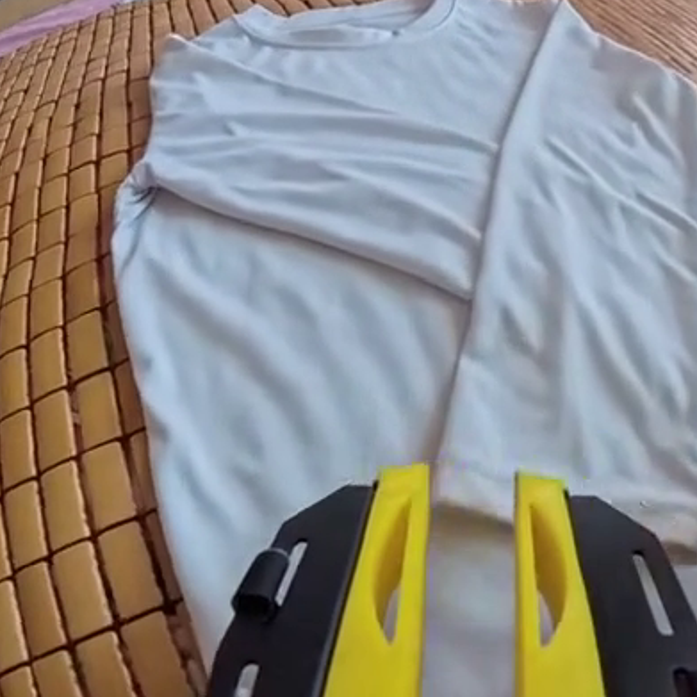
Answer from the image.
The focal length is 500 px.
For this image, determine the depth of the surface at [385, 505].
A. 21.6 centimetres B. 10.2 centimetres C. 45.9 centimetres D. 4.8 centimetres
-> B
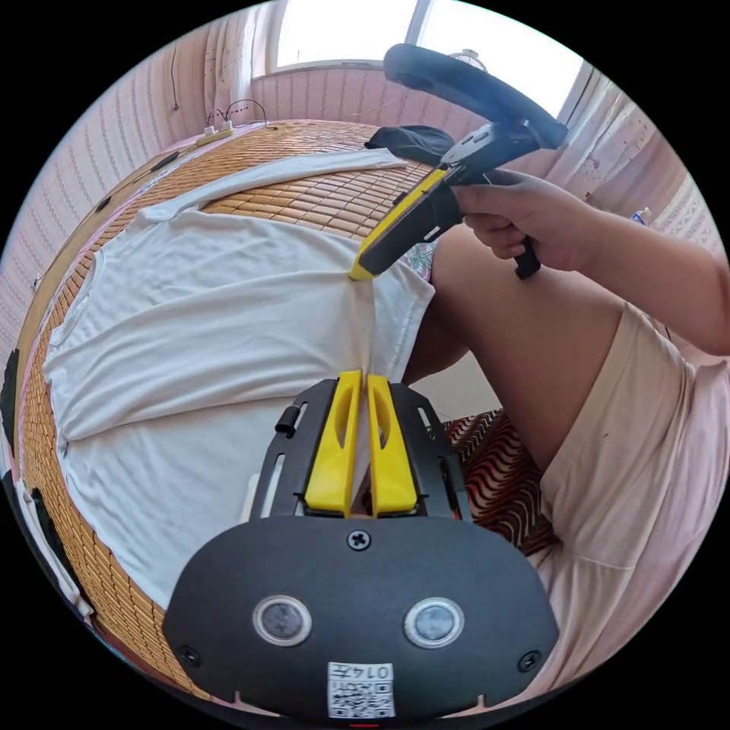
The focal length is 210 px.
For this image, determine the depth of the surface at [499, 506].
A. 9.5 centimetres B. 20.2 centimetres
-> B
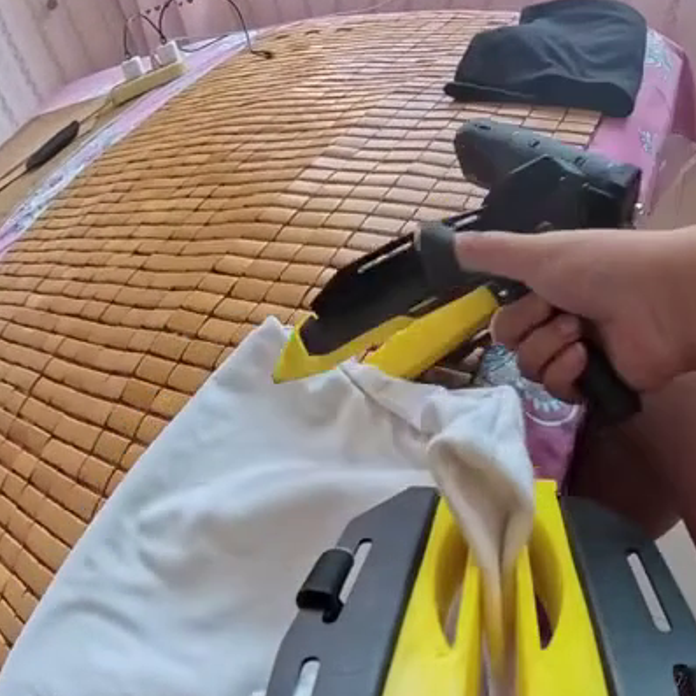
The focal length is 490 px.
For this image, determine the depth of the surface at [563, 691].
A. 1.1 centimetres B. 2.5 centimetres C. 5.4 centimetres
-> C
